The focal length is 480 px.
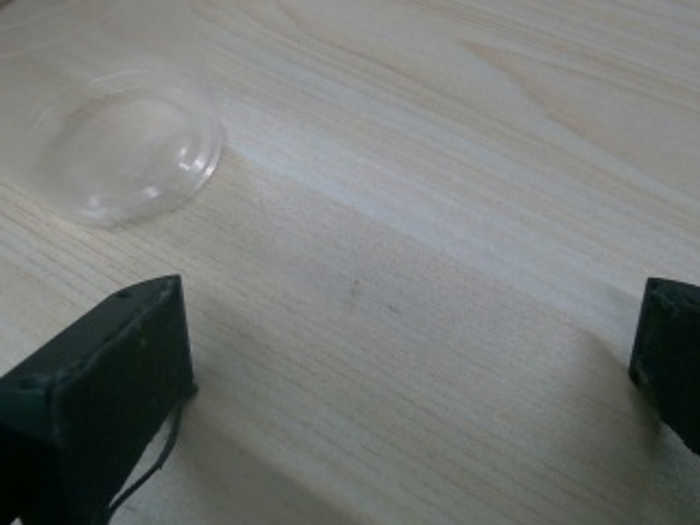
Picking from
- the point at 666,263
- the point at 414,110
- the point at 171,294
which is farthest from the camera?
the point at 414,110

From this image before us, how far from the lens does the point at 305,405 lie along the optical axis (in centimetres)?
9.4

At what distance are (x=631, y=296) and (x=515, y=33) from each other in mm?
88

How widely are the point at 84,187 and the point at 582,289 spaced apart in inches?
4.84

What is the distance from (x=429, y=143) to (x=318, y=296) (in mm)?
51

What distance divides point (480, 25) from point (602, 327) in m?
0.100

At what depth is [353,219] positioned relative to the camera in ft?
0.376

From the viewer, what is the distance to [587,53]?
0.138 meters

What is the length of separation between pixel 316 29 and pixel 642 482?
0.145 meters

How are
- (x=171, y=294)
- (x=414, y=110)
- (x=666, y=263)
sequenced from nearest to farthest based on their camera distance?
(x=171, y=294) < (x=666, y=263) < (x=414, y=110)

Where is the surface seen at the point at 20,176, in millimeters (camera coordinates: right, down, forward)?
(-85, -22, 125)

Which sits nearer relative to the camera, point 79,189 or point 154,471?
point 154,471

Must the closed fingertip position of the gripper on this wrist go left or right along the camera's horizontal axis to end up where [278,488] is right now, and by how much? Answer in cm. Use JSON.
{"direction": "left", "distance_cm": 2.6}

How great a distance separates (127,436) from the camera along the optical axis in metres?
0.065

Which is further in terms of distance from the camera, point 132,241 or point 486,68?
point 486,68

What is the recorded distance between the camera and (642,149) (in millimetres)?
120

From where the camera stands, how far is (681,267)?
0.104 m

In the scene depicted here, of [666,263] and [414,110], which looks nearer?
[666,263]

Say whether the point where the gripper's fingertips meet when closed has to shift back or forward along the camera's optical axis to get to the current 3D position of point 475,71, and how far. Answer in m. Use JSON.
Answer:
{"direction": "forward", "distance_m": 0.024}

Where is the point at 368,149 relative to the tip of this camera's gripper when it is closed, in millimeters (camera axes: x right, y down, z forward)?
(-8, -36, 12)

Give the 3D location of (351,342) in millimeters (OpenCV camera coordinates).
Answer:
(0, 17, 100)

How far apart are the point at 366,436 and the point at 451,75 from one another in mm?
101

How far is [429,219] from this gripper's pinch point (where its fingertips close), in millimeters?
18

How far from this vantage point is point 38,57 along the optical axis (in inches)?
5.79

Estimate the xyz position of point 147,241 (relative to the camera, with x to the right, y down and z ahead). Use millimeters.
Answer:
(-48, -5, 114)

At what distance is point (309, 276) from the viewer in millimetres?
108

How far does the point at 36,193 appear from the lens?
12.2cm
